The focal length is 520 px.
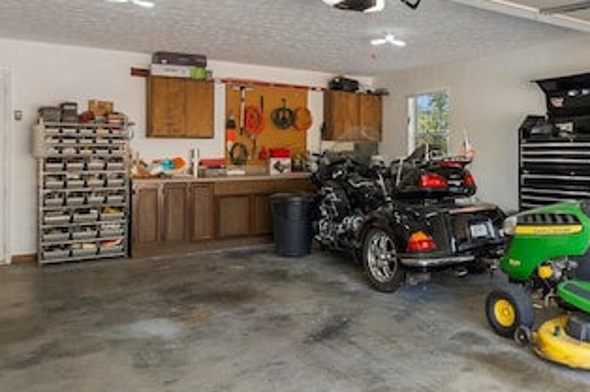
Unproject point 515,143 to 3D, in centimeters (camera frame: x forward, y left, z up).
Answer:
(587, -270, 64)

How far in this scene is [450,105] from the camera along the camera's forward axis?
6.89 m

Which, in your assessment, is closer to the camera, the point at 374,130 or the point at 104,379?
the point at 104,379

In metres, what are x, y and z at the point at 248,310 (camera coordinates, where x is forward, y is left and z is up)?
(4.45, 0.31, -0.90)

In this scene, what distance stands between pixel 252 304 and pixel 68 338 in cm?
128

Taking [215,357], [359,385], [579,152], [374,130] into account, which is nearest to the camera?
[359,385]

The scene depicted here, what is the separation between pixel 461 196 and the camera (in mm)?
5012

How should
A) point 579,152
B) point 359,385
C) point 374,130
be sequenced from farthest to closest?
point 374,130
point 579,152
point 359,385

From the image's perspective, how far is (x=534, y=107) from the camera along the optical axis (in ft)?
18.3

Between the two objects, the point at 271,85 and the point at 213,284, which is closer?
the point at 213,284

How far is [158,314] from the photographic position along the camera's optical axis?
4495 mm

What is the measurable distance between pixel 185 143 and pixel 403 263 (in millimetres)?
4121

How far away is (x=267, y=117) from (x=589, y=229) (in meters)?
5.63

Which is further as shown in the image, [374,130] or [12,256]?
[374,130]

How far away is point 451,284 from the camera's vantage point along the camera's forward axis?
485 centimetres

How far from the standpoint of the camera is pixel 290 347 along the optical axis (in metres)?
3.56

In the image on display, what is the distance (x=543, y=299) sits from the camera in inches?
136

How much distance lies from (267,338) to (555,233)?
2.05 metres

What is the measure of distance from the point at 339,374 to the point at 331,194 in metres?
3.21

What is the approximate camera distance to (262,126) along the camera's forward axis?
7.84m

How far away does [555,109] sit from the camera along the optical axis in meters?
5.03

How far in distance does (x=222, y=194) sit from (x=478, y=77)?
368 centimetres

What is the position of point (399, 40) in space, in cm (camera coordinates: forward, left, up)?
(553, -117, 174)
